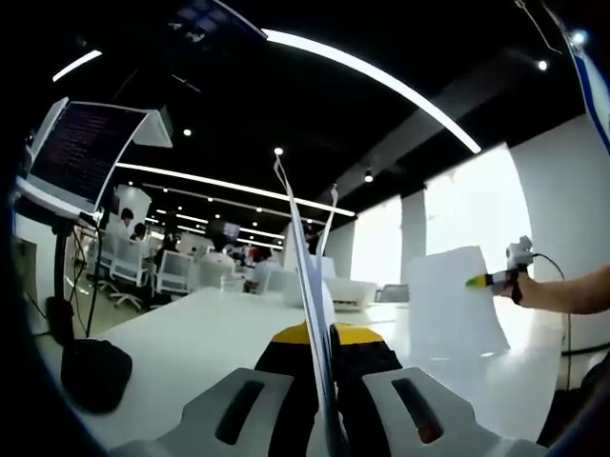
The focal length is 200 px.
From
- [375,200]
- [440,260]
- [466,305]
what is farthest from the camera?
[375,200]

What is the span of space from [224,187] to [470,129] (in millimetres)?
5312

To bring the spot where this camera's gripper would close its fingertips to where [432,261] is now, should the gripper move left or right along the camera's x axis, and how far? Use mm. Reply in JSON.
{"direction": "right", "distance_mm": 267}

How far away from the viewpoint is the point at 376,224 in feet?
14.758

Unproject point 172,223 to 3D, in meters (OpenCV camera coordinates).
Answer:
(-2.425, -0.082, 2.542)

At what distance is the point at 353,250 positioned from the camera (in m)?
5.117

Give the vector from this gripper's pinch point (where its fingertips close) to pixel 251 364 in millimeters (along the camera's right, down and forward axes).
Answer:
(-92, 125, 80)

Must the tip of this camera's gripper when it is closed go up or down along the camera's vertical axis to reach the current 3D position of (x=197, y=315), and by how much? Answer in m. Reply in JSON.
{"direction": "down", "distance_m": 0.146}

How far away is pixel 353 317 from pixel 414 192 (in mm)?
3401

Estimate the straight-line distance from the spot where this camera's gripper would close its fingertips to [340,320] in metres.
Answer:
0.554

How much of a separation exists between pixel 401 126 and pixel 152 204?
7136mm

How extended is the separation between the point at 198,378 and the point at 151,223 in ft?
23.607

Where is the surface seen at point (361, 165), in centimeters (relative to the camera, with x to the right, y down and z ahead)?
(62.6, -105.4, 320.7)

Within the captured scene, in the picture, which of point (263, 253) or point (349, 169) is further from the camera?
point (263, 253)

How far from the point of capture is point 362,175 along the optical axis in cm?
355.0

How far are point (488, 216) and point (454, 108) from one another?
1449 mm

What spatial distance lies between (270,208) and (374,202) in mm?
2789

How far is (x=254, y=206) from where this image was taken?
5.371m

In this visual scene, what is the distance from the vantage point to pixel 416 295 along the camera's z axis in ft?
1.389

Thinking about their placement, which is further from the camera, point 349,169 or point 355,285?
point 349,169

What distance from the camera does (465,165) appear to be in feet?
8.056

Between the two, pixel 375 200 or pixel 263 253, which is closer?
pixel 375 200

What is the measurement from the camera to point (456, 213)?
101.19 inches

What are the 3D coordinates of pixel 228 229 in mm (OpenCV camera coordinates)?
(-1612, 25, 3123)

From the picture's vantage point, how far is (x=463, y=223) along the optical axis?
2407 millimetres

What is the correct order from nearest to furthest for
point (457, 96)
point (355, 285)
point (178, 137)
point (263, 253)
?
point (355, 285) → point (457, 96) → point (178, 137) → point (263, 253)

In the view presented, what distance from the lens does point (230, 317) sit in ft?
1.389
